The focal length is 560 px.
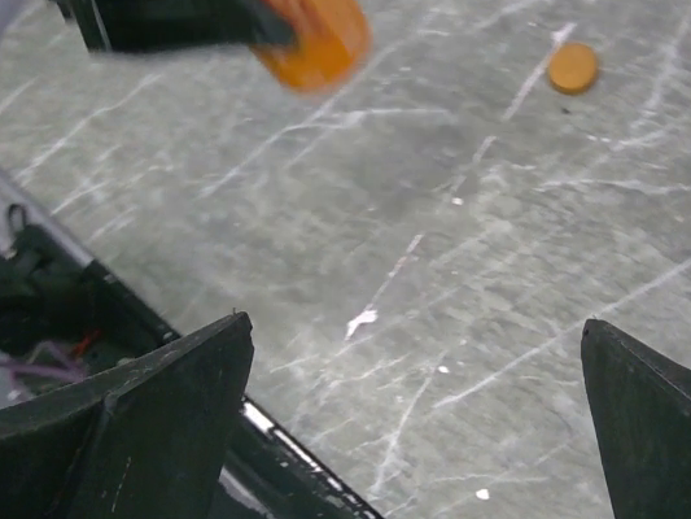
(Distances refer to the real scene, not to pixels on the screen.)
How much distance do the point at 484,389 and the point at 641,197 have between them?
0.201 m

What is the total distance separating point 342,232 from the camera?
1.669 ft

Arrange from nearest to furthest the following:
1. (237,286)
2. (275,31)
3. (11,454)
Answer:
(11,454) < (275,31) < (237,286)

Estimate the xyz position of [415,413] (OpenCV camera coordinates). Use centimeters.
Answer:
(6.0, 13.1, 47.6)

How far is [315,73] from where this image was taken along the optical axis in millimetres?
306

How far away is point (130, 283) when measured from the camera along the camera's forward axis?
0.588 meters

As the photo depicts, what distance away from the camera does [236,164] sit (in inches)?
21.71

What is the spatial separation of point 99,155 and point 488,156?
39.4 cm

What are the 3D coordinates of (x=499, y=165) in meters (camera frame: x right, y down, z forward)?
(0.130, -0.079, 0.460)

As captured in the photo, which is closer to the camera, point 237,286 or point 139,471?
point 139,471

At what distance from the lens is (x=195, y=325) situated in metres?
0.560

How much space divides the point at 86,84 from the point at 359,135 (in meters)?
0.305

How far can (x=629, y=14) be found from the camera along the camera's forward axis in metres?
0.426

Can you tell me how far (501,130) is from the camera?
0.461 metres

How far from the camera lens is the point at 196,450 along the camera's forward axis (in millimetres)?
124

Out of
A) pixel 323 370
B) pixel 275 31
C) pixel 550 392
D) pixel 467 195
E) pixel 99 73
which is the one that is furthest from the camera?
pixel 99 73

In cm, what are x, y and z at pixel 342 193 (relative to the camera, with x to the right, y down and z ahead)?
(-0.1, -5.9, 51.1)

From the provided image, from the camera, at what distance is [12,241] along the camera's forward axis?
63.0cm

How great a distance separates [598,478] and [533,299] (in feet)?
0.493

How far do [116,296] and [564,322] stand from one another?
42.3 centimetres

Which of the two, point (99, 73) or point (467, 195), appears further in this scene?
point (99, 73)

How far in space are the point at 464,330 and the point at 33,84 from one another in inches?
20.54

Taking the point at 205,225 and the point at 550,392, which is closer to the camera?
the point at 550,392
